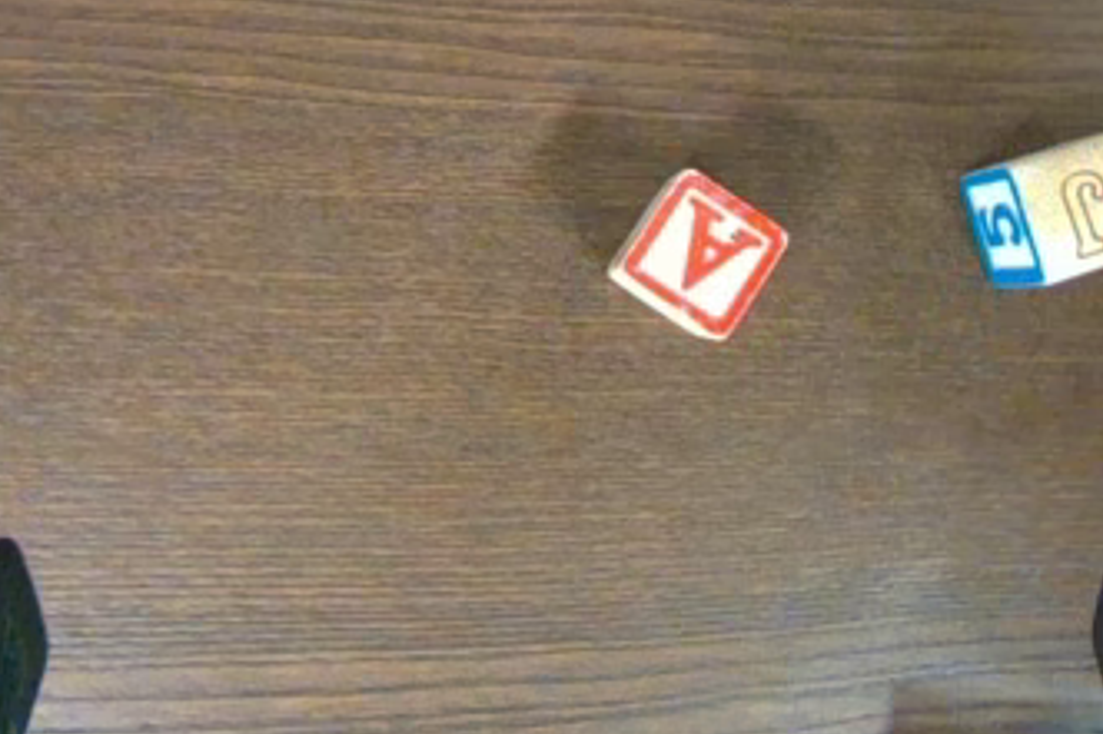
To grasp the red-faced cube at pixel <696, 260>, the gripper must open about 3.2 cm.
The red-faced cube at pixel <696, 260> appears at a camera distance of 25.0 cm.
